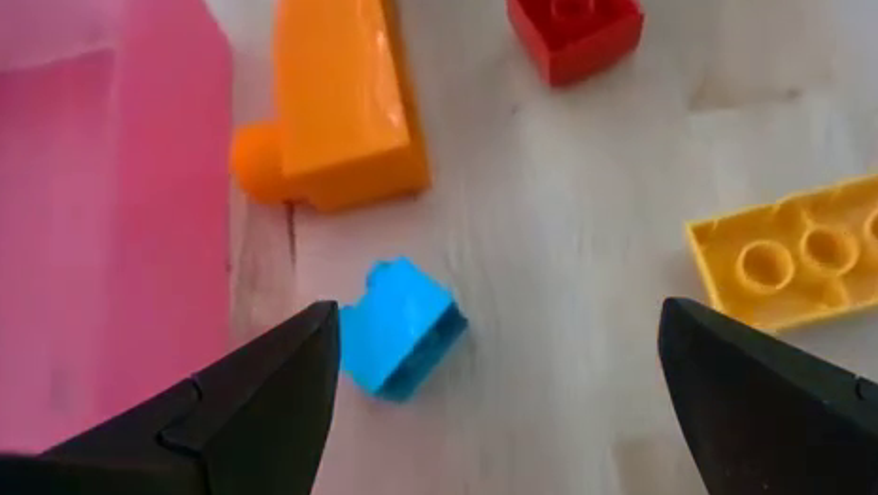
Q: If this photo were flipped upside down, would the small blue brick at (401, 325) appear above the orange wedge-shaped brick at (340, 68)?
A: yes
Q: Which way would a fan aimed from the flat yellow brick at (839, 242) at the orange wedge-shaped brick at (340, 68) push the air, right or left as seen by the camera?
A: left
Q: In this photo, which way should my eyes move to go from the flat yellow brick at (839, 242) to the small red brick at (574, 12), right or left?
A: left
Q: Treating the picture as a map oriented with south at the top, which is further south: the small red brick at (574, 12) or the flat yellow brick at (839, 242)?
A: the small red brick
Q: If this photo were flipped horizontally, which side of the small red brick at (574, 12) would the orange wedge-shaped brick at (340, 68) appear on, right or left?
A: right
